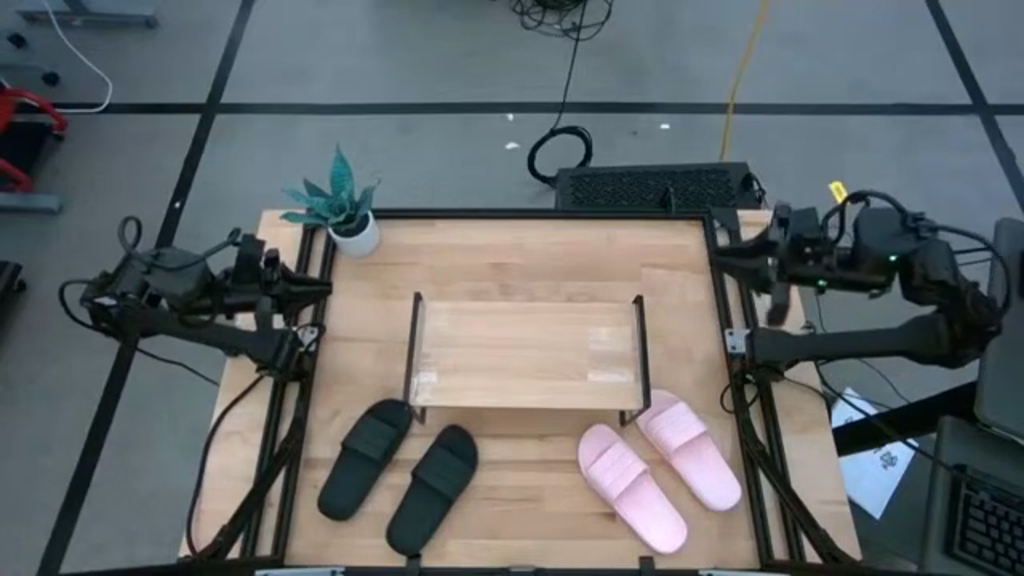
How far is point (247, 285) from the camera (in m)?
0.695
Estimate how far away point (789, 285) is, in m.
0.608
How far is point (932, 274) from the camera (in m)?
0.588
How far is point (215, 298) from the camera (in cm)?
69.3
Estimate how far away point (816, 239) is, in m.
0.589
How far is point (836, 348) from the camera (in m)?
0.847
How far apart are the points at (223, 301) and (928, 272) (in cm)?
88.8
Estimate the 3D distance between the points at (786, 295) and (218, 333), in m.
0.898
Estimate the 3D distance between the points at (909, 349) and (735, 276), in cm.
35.3
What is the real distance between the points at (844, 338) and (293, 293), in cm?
87.4
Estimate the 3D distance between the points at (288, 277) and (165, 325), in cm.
30.8
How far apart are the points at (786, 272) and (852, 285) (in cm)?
7.5
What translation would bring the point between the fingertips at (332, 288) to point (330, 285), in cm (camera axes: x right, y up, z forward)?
-0.4, 0.5, 0.4
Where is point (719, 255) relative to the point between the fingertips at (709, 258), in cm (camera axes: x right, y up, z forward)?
1.3, 0.4, 0.0
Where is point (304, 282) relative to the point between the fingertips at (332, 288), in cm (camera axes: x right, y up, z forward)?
-3.8, 1.0, -0.7
